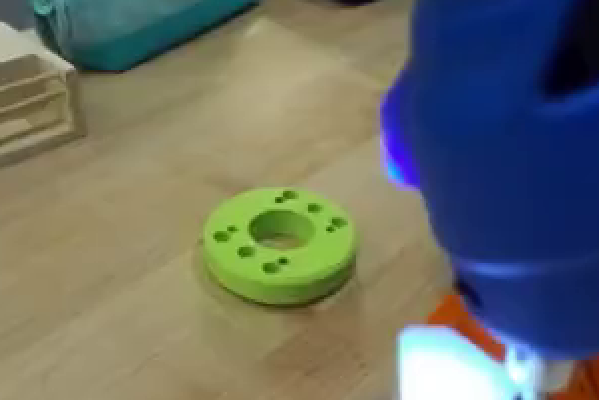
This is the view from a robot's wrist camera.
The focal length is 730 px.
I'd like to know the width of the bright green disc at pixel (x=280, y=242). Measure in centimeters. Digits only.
8.4
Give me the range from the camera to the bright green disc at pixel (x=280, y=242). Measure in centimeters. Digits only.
43.9
